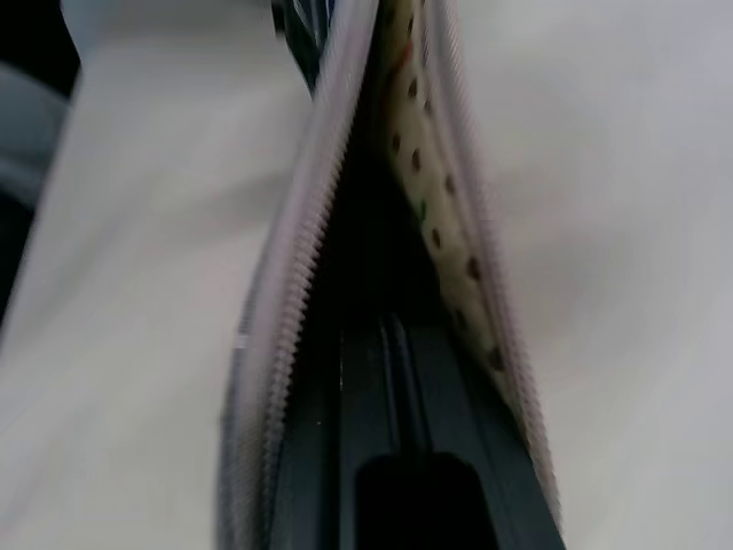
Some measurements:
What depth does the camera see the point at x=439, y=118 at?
~7.3 centimeters
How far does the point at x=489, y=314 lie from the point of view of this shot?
~6.7 centimeters
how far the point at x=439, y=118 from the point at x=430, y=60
~1.1 centimeters
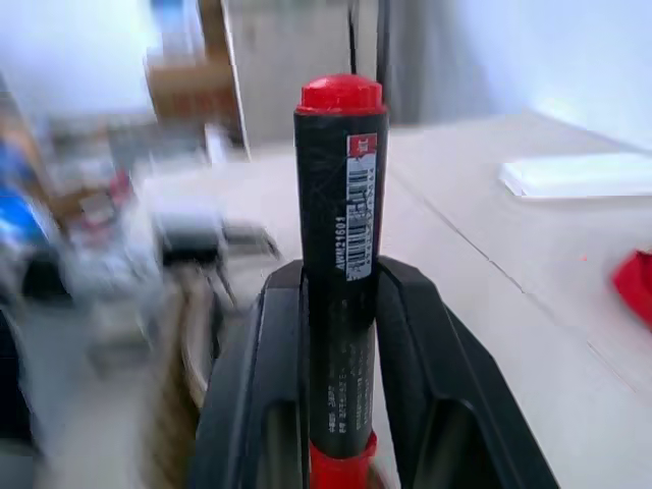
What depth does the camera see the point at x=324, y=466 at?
~10.4 centimeters
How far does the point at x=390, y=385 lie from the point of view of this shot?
~7.4 centimeters
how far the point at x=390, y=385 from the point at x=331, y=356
~2.0 centimeters
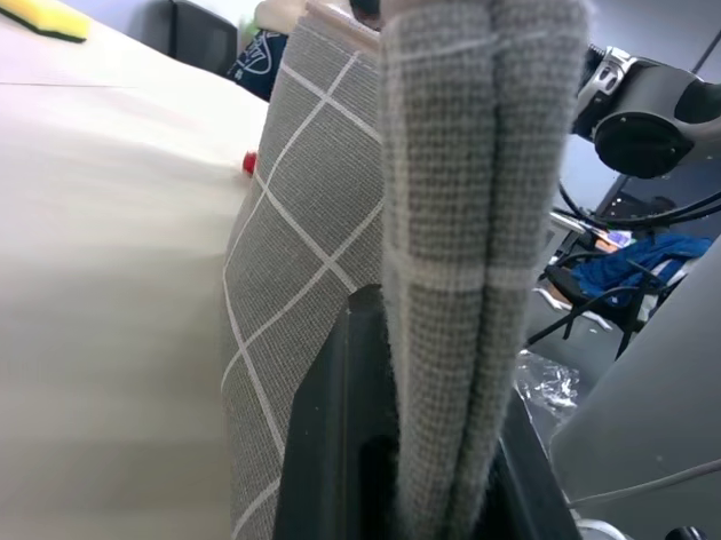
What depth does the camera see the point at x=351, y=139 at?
~11.7 centimeters
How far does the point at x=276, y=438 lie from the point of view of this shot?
~10.6 centimeters
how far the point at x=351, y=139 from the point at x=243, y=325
~6.8 centimeters
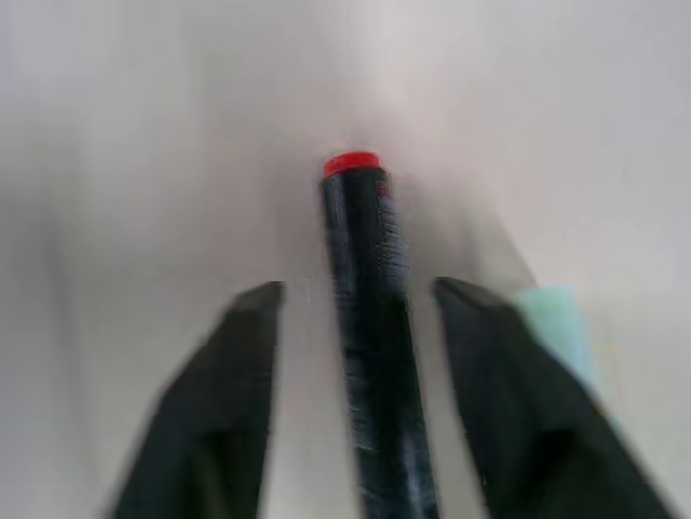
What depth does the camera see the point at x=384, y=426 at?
~9.8 centimeters
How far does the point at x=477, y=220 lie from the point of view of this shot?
~11.6 centimeters
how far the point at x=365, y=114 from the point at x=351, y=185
~2.4 centimeters
